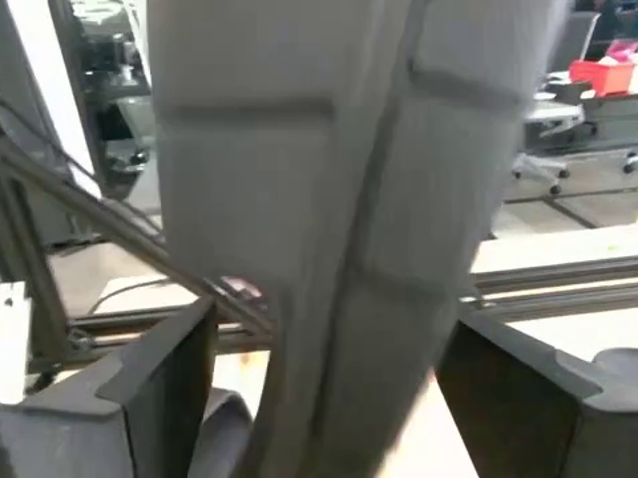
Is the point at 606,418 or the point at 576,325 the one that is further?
the point at 576,325

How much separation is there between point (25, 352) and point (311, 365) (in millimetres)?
418

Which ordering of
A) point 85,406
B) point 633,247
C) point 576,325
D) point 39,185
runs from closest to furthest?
point 85,406 < point 39,185 < point 576,325 < point 633,247

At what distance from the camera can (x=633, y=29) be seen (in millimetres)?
3111

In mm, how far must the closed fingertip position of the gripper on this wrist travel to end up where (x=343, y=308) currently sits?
49

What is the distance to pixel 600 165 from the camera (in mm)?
3625

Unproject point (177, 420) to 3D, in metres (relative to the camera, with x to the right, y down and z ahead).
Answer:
(-0.026, 0.033, 0.075)

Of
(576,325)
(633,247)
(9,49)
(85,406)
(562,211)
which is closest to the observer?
(85,406)

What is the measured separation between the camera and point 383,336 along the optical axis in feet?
0.20

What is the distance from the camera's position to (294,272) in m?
0.06

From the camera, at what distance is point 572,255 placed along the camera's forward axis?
580 millimetres

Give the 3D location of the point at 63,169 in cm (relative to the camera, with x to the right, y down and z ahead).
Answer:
(-22.5, -6.2, 36.0)

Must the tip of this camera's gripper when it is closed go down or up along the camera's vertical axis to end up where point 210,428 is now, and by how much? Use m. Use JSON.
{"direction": "down", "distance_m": 0.114}

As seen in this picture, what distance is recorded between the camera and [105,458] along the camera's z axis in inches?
2.01

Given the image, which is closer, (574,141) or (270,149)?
(270,149)

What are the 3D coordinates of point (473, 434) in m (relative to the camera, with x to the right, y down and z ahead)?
(0.030, 0.038, 0.086)

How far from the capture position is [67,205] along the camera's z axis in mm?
357

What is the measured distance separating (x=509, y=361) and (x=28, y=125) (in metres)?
0.42

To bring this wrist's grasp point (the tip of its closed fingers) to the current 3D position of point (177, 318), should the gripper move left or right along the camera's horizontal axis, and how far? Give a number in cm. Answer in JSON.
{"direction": "left", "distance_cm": 3.2}

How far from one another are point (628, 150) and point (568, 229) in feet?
5.46

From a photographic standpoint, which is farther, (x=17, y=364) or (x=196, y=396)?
(x=17, y=364)

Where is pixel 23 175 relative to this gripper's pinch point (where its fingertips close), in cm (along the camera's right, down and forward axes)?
(-24.8, -7.1, 22.8)

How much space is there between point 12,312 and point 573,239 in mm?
687

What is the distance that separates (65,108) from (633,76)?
121.21 inches

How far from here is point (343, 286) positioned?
0.200 ft

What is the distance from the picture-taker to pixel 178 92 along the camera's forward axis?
64mm

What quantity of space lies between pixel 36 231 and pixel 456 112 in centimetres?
41.9
